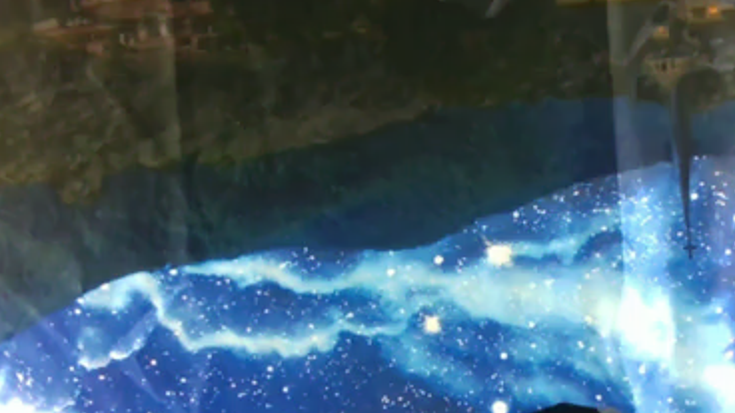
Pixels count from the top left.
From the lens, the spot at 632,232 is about 44 centimeters away.
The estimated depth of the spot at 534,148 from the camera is 44 centimeters.
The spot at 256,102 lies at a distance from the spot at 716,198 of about 23 centimeters.
